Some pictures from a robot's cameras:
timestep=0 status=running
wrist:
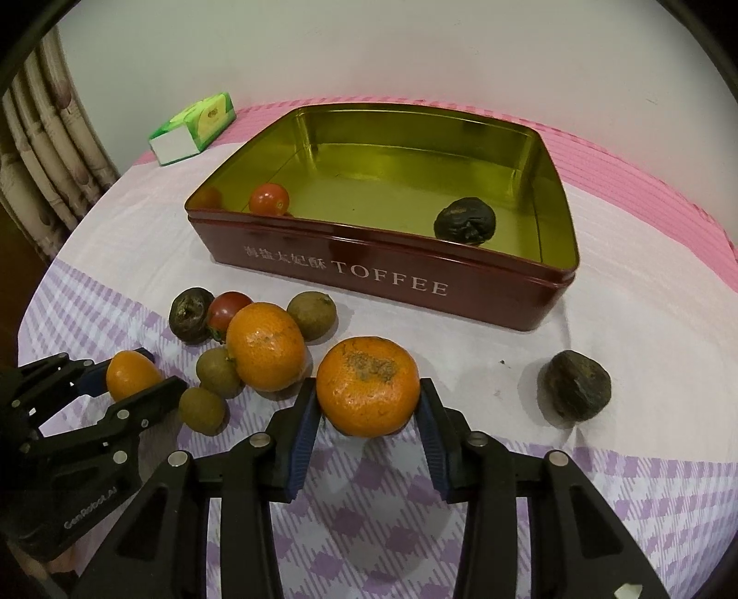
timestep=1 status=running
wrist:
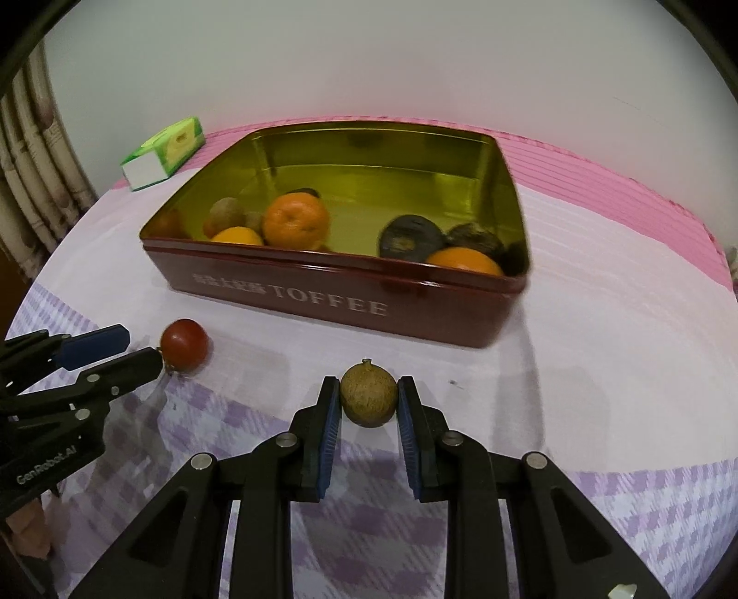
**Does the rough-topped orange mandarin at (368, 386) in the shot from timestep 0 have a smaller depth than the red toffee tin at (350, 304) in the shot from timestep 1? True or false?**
true

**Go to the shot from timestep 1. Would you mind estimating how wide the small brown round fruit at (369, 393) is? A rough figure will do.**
3 cm

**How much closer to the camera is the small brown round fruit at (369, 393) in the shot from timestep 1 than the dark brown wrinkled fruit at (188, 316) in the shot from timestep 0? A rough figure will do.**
3 cm

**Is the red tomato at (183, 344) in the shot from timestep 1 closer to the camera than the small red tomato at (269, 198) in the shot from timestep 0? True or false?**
true

